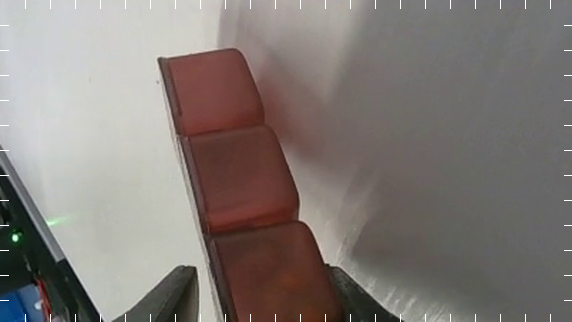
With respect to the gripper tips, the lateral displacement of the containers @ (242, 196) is 3 mm to the left.
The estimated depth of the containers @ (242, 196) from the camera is 127 mm.
